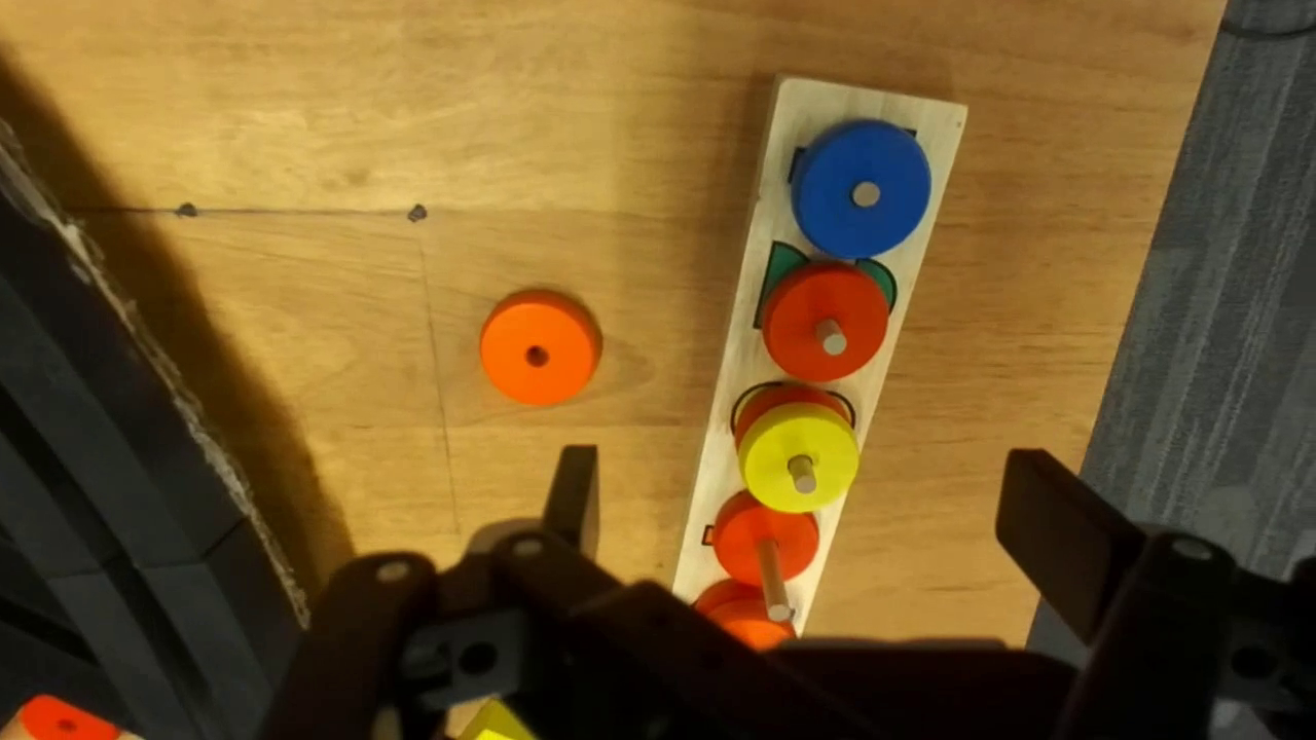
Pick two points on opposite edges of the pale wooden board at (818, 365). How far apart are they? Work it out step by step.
Real size ≈ 5.4 cm
Endpoints: (725, 343), (884, 381)
Size in pixels = √((884 - 725)² + (381 - 343)²) = 163 px
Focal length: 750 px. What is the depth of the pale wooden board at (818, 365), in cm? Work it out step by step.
Depth = focal length · real size / size in pixels = 750 · 5.4 / 163 = 24.8 cm
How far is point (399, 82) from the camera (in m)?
0.21
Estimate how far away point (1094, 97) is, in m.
0.22
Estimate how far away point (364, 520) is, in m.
0.28
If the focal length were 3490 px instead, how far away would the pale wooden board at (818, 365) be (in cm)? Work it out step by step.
Depth = focal length · real size / size in pixels = 3490 · 5.4 / 163 = 115.6 cm
